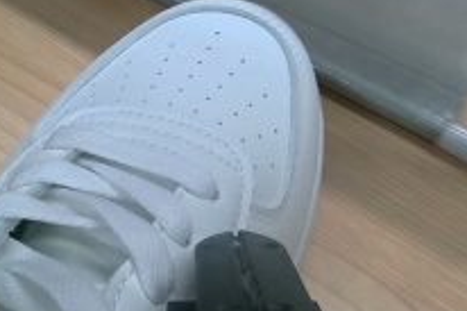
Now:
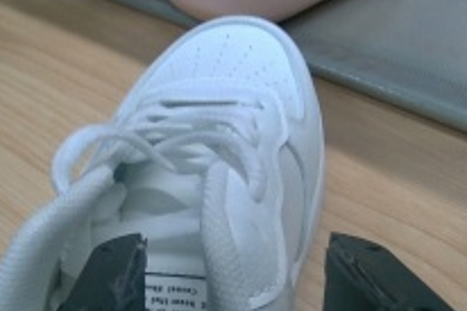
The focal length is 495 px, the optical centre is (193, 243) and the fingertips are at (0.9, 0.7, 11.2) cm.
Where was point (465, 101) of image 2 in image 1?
[412, 87]
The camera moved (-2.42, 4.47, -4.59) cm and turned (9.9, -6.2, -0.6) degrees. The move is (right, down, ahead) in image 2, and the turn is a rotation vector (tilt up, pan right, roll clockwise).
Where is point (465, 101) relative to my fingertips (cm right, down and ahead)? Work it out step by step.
Same point in image 1: (412, 87)
Lens distortion: small
With the camera's turn undone = (412, 87) rotated by (-9.9, 6.2, 0.6) degrees = (471, 174)
Disparity in y = 174 - 101 = 73 px
Pixels from centre = 174 - 243 = -69 px
Depth = (focal length * move down - pixels from centre * move ahead) / disparity = (495 * 4.47 - (-69) * (-4.59)) / 73 = (2212.65 - 316.71) / 73 = 1895.94 / 73 = 26.0 cm
Right of the camera ~ 14.5 cm
Down from the camera ~ -7.5 cm
Offset = (right, down, depth) - fingertips = (14.5, -7.5, 26.0) - (0.9, 0.7, 11.2) = (13.6, -8.2, 14.8) cm
Between the fingers? no
